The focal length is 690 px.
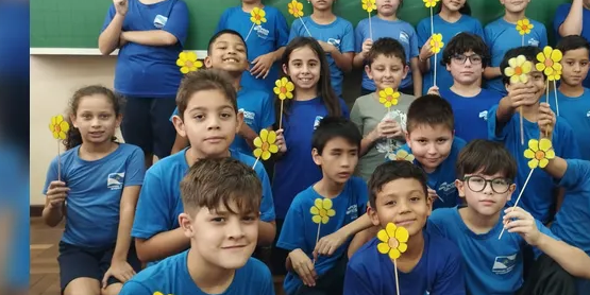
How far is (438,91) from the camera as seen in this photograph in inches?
132

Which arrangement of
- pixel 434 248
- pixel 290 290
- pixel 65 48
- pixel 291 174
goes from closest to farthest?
pixel 434 248 → pixel 290 290 → pixel 291 174 → pixel 65 48

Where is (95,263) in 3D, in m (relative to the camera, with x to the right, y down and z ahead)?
(-0.79, 0.47, 2.90)

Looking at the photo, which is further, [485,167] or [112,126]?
[112,126]

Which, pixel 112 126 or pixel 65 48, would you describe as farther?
pixel 65 48

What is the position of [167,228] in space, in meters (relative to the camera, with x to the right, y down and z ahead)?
(-0.43, 0.28, 2.43)

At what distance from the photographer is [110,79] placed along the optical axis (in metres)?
4.08

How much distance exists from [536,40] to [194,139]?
2.12 meters

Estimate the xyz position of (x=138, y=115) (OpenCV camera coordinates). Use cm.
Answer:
(-82, -17, 381)

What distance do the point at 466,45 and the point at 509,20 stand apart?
715mm

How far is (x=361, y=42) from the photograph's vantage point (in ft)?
12.3

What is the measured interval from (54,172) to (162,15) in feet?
3.86

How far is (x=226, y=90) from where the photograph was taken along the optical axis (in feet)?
8.16

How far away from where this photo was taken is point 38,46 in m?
3.96

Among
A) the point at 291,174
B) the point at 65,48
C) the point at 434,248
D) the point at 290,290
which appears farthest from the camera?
the point at 65,48

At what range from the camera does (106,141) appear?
296cm

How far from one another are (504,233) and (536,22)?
2046 mm

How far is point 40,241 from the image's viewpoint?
12.3 ft

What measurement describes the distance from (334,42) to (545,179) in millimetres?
1406

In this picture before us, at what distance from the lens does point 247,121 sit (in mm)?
3247

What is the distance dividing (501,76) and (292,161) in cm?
116

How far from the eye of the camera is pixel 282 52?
3631 mm

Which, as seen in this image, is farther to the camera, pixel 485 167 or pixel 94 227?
pixel 94 227
